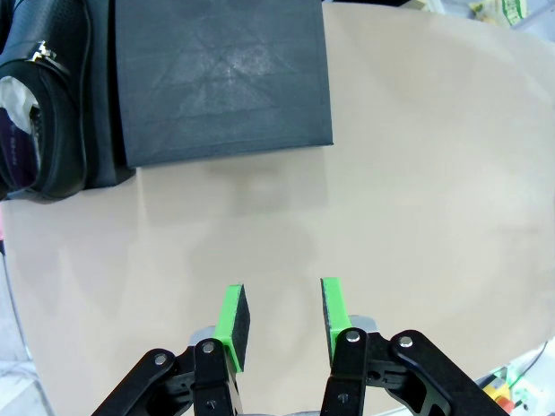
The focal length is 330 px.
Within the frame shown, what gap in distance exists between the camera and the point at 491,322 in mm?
419

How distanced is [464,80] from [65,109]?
51.0cm

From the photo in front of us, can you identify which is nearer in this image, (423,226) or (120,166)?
(120,166)

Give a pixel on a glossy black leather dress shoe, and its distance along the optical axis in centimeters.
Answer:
(52, 89), 21.1 centimeters

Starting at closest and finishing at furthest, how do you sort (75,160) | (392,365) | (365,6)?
(392,365), (75,160), (365,6)

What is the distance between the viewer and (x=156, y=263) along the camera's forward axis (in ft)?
1.220

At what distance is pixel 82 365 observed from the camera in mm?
361

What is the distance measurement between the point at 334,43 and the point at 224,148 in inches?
8.51

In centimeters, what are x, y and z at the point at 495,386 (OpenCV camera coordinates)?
(48.7, 40.1, 53.2)

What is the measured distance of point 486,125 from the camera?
0.413 m

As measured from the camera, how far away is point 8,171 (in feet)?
0.718

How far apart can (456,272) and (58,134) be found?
500 mm

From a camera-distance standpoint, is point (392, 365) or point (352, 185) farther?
point (352, 185)

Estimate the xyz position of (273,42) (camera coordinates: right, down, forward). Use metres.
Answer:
(-0.005, -0.163, 0.293)

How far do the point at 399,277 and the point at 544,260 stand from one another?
312 mm

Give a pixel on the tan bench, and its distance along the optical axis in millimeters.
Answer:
(424, 170), 403 millimeters

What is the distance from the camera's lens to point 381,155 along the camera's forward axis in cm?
39.6

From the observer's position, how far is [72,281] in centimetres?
36.1

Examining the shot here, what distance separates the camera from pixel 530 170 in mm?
423
